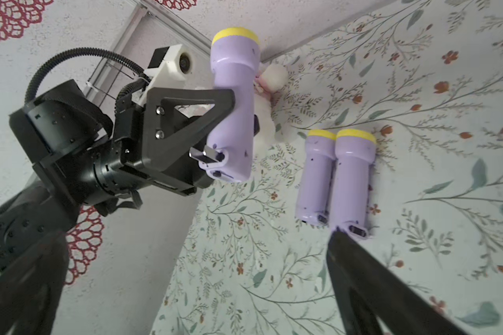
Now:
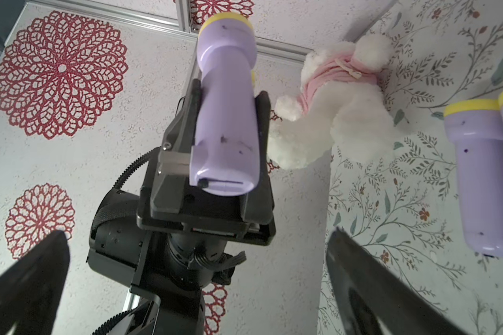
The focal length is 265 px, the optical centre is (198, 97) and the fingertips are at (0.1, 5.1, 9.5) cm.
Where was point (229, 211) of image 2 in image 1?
[183, 174]
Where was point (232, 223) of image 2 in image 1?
[182, 183]
